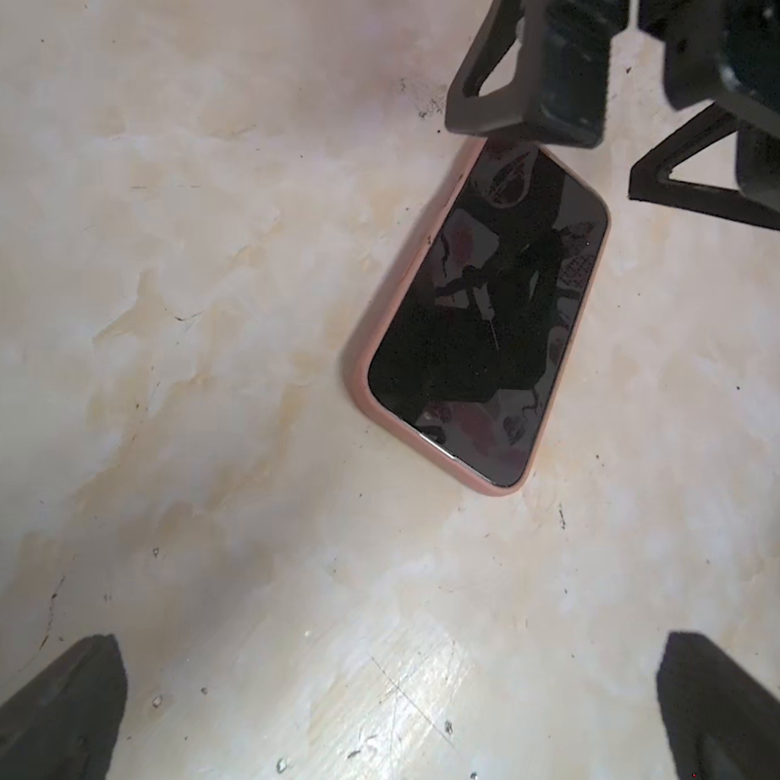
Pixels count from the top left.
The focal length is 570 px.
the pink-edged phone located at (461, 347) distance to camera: 21.5 cm
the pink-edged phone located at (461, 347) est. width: 7.8 cm
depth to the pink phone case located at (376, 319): 21.6 cm
